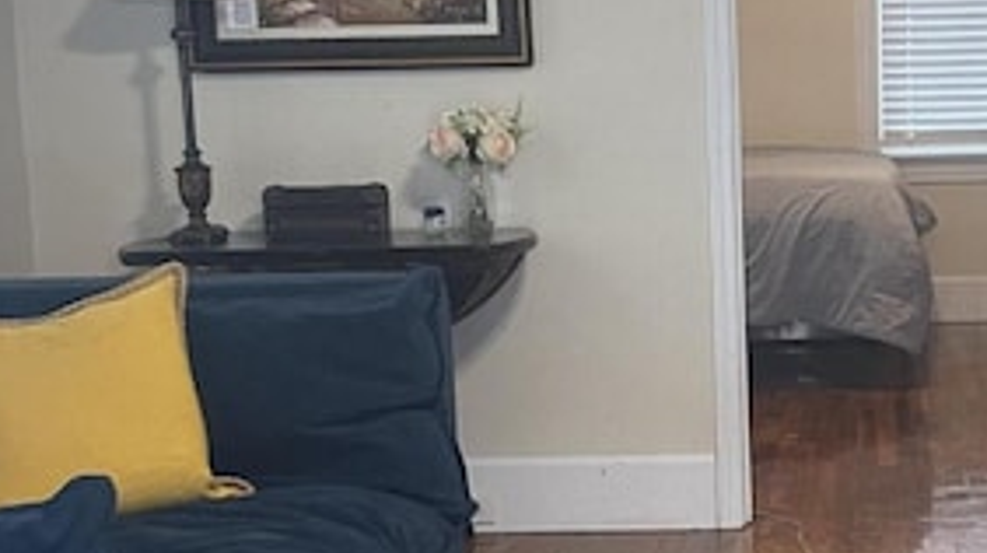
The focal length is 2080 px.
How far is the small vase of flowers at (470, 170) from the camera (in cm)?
469.5
